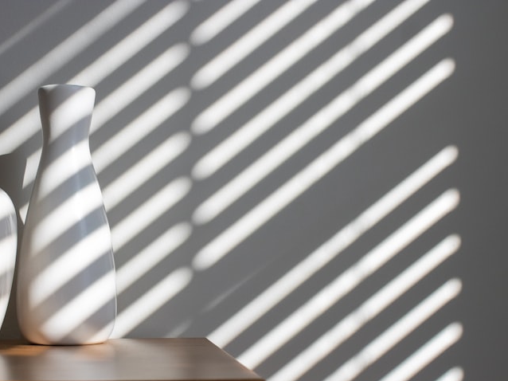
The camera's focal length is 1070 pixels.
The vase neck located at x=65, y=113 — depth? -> Depth: 111 centimetres.
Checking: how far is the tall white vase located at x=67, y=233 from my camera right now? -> 110 centimetres or so.
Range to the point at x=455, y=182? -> 123 centimetres from the camera.
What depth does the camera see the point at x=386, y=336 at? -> Close to 123 centimetres.
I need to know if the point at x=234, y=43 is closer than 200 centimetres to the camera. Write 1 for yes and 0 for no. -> 1
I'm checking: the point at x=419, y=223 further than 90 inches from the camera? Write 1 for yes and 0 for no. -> 0
